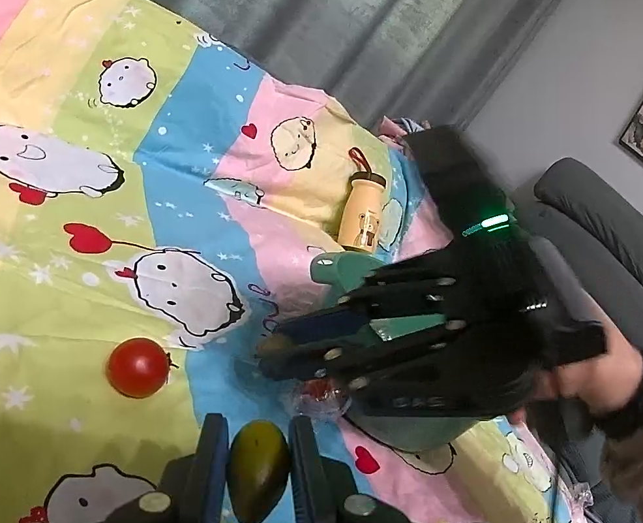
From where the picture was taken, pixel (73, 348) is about 7.3 in away.
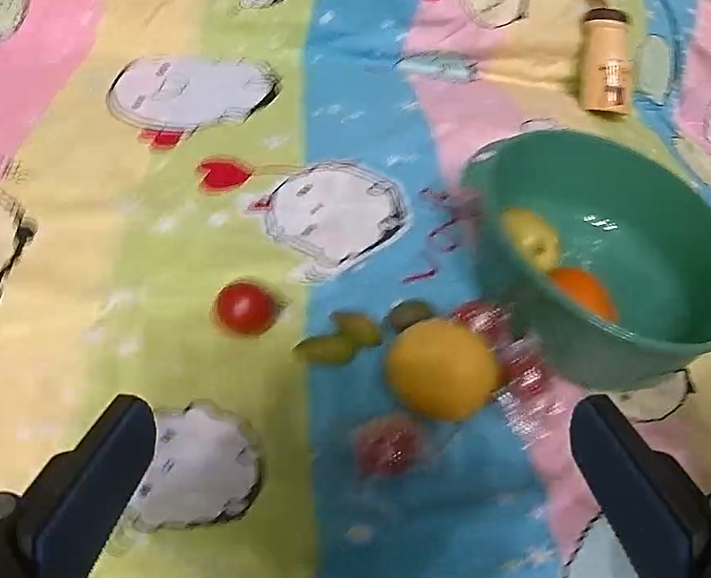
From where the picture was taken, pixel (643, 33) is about 22.5 in away.
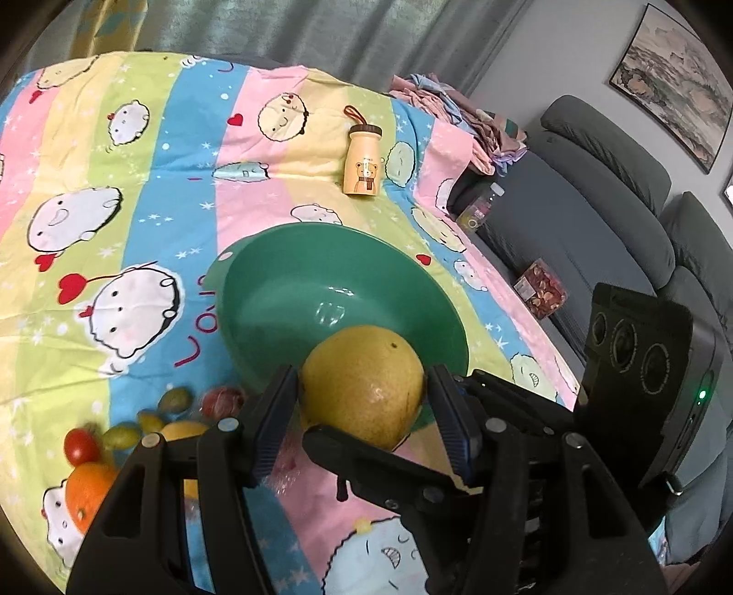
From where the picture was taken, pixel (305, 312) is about 11.2 in away.
